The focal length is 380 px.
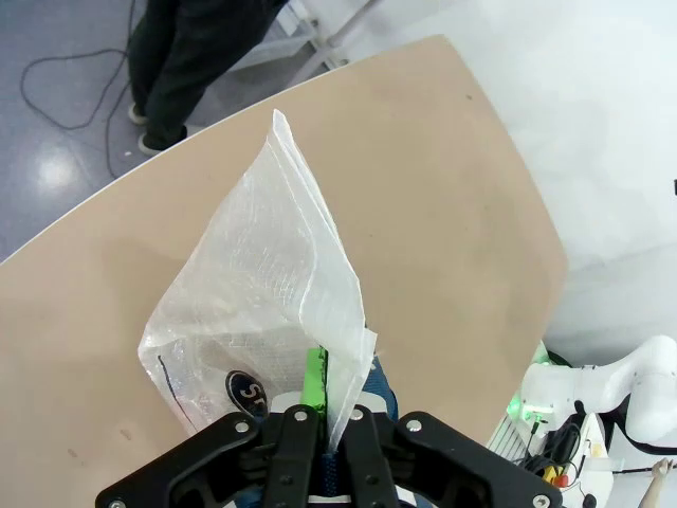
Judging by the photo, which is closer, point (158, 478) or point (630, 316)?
point (158, 478)

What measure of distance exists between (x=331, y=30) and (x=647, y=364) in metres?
1.773

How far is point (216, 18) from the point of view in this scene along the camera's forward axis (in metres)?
0.625

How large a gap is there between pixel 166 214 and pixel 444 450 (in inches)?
12.91

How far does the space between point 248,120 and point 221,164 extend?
6.5 centimetres

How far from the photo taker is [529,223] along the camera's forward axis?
70.6 cm

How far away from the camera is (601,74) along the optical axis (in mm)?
951

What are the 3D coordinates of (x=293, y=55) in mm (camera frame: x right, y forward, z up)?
(-197, 1513, 890)

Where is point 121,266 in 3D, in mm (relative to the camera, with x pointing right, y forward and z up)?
(-196, 308, -6)

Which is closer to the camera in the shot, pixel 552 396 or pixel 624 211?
pixel 552 396

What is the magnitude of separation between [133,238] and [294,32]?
154.6 centimetres

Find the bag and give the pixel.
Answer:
[254, 308]

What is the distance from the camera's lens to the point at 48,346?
259 millimetres

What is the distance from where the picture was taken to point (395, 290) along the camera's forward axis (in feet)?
1.562

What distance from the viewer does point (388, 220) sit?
0.490 meters

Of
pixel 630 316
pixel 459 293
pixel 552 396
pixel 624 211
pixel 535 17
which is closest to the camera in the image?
pixel 459 293

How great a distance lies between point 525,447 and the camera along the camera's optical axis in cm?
82.6

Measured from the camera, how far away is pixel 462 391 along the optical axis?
518mm
